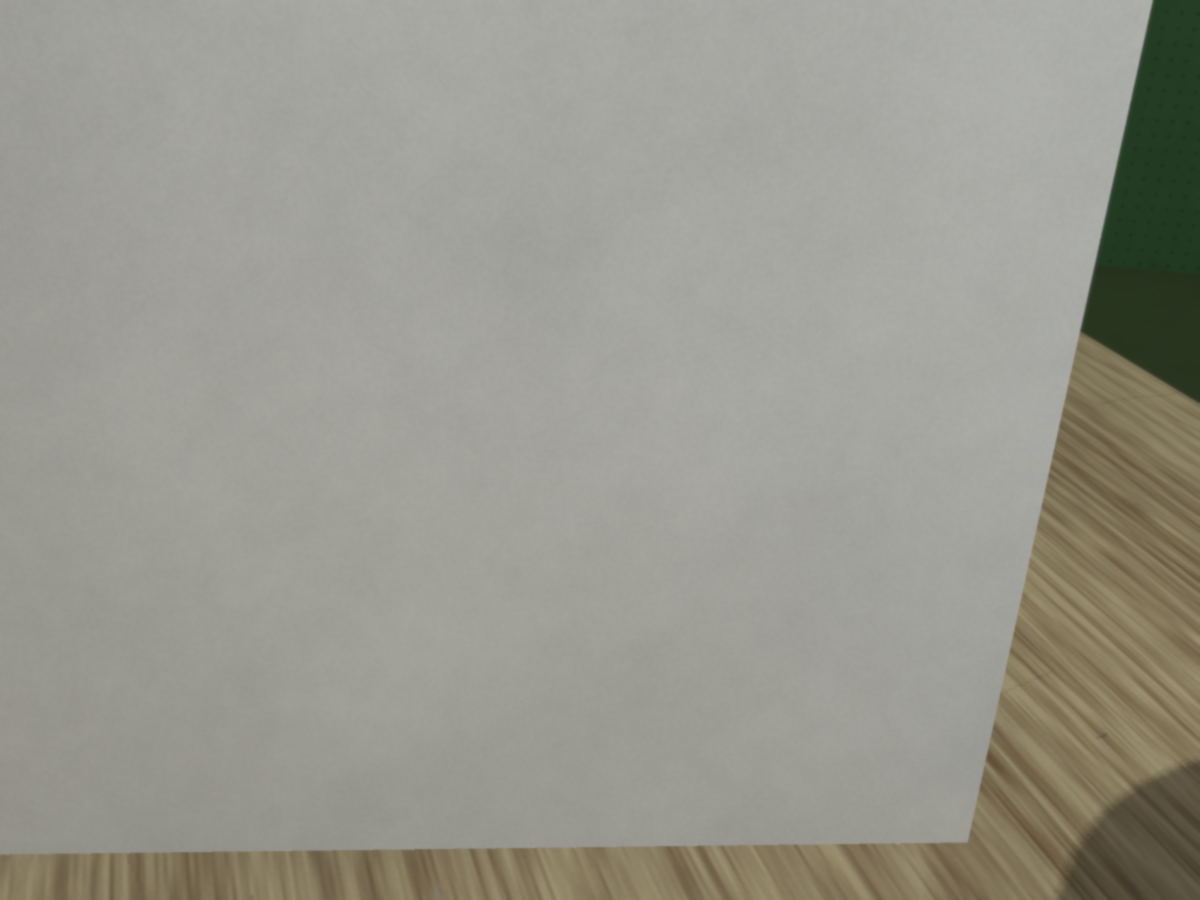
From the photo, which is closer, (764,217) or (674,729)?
(764,217)

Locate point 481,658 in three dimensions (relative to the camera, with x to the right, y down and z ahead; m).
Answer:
(-0.023, 0.040, 0.258)

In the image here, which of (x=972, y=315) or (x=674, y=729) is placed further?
(x=674, y=729)

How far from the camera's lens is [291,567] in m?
0.246

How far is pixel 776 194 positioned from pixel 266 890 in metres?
0.165

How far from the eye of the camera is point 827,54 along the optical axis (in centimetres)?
21.1

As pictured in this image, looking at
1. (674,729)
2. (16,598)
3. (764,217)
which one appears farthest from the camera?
(674,729)

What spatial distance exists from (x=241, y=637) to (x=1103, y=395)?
1.194ft

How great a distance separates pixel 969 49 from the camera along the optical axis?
212 mm

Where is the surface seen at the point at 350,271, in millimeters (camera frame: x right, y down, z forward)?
(-41, -29, 222)

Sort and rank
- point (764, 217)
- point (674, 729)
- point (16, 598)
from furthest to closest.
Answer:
point (674, 729)
point (16, 598)
point (764, 217)

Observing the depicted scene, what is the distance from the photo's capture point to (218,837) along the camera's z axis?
0.273 m

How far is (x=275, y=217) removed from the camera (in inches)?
8.53

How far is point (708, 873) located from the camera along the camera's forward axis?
0.903 ft

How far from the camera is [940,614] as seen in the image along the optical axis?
26.0cm

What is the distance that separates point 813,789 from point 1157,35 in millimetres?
3107

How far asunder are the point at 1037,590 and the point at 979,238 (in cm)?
18.0

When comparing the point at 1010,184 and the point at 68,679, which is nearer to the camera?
the point at 1010,184

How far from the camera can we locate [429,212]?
0.716 feet

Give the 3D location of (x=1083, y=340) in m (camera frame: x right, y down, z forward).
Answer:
(0.198, -0.045, 0.557)

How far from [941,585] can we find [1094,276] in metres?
3.107

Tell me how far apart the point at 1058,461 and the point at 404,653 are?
0.277 meters

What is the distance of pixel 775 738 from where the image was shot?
0.889 ft
